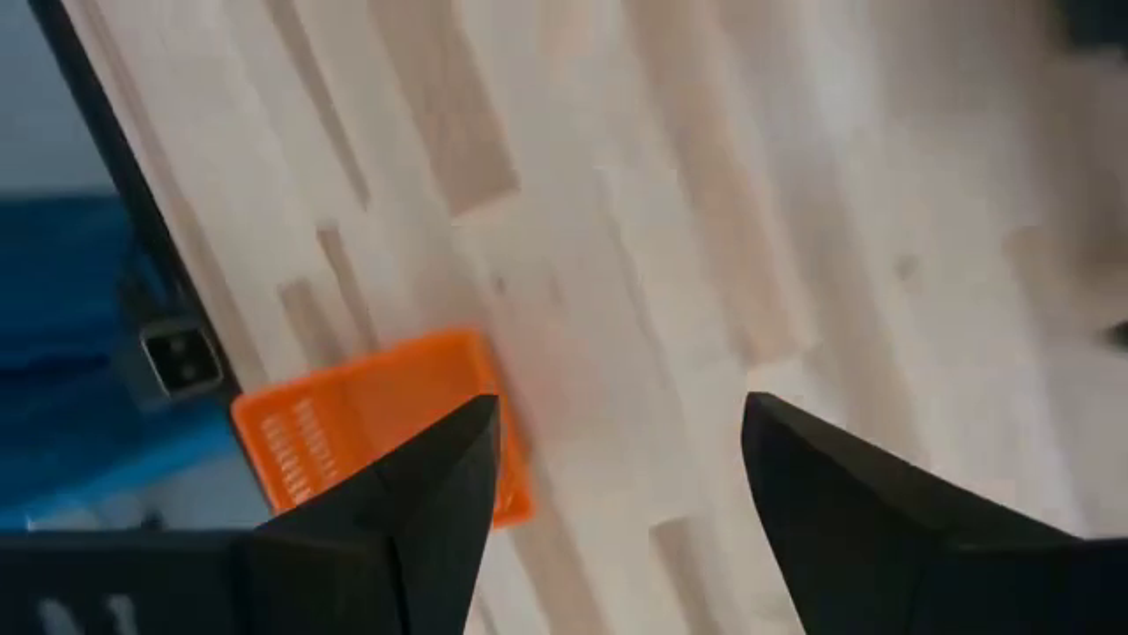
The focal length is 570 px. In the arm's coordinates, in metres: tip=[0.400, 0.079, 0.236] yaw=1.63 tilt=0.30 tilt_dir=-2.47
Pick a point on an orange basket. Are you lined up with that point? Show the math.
Orange basket: pixel (326, 422)
Going straight down, the gripper lands at: (659, 307)
Error right in the image ≈ -0.218 m
Error up in the image ≈ -0.081 m
Image right, in the arm's axes = (cos(yaw), sin(yaw)) = (cos(1.63), sin(1.63)) = (-0.059, 0.998)
Image up, in the arm's axes = (-sin(yaw), cos(yaw)) = (-0.998, -0.059)
Move = error right · image right + error up · image up = -0.218 · (-0.059, 0.998) + (-0.081) · (-0.998, -0.059) = (0.094, -0.213) m
New position = tip + move = (0.400, 0.079) + (0.094, -0.213) = (0.494, -0.134) m
Length of the move = √(0.094² + (-0.213)²) = 0.233 m
Lined up (within 0.02 m)? 0.233 ≥ 0.02, so no
